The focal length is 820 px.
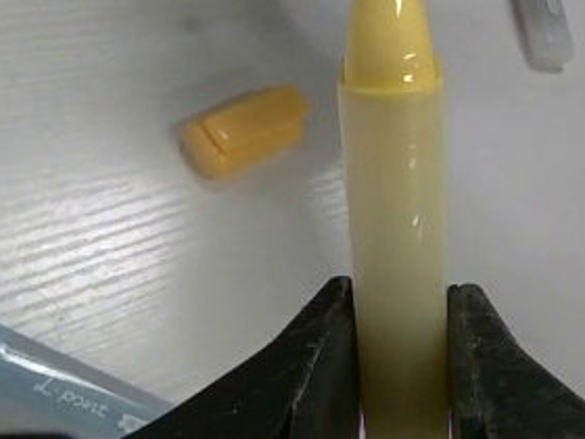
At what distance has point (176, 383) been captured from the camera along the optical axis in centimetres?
27.3

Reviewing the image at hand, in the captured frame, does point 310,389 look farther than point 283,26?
No

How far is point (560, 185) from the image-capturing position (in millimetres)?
362

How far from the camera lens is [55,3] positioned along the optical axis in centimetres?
31.3

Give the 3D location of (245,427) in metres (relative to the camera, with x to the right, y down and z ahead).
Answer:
(-0.004, 0.021, 0.084)

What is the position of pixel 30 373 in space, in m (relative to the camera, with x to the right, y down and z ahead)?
(-0.074, 0.044, 0.251)

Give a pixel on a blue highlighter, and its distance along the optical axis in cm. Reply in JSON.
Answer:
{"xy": [17, 368], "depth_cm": 25.0}

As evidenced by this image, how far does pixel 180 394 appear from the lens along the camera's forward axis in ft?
0.892

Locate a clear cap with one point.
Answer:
(540, 9)

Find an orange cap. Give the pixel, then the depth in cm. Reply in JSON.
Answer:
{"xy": [243, 130], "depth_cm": 30.0}

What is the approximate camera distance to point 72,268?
0.277 m

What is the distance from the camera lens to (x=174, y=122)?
1.017 feet

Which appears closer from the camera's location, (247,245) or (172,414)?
(172,414)

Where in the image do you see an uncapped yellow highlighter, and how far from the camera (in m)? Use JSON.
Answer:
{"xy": [393, 197], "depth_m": 0.108}

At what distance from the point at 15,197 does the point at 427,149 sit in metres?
0.204

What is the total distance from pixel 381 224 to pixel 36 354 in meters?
0.172

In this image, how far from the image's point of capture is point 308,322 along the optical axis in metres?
0.118

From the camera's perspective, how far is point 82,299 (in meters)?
0.275

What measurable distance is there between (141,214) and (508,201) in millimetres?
155

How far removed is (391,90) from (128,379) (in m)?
0.191
